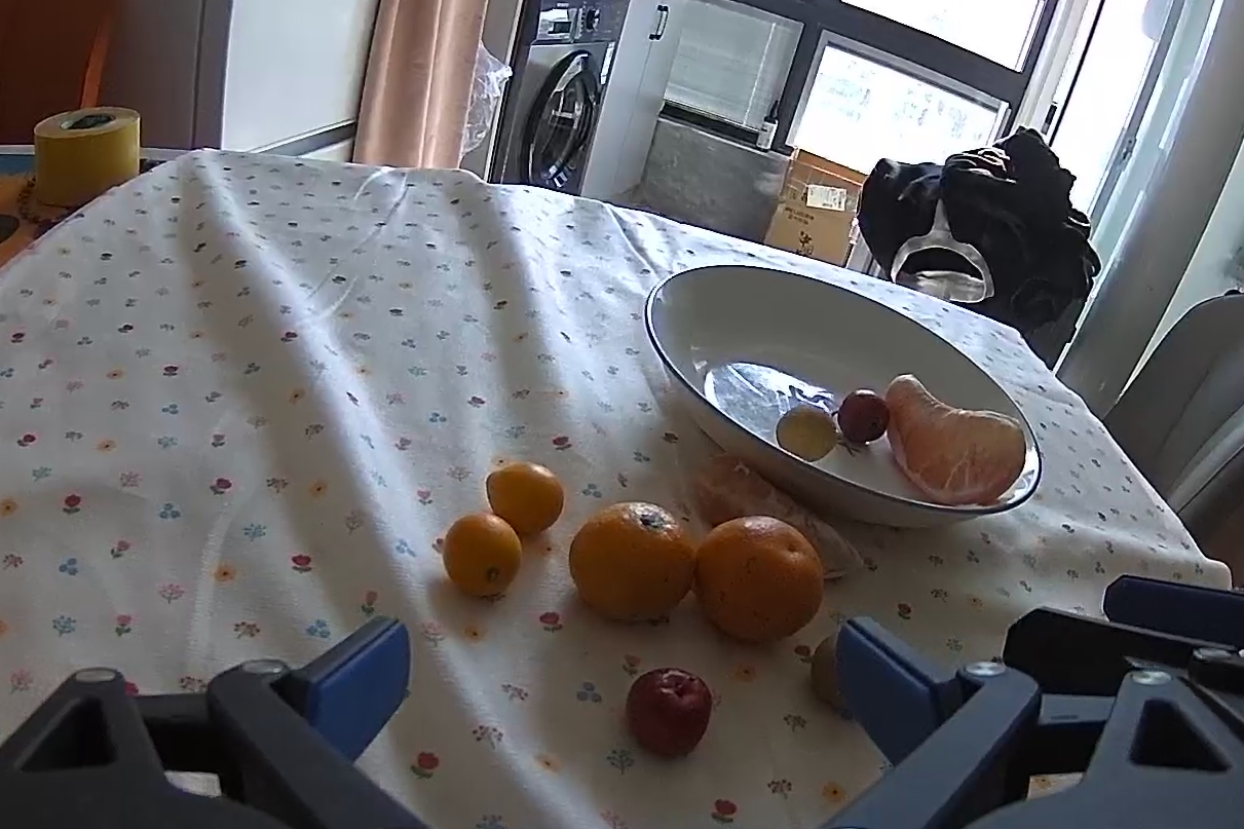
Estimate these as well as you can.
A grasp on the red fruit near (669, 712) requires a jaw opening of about 24 mm.
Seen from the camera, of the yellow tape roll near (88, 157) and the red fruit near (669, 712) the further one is the yellow tape roll.
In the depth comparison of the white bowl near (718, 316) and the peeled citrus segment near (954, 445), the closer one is the peeled citrus segment.
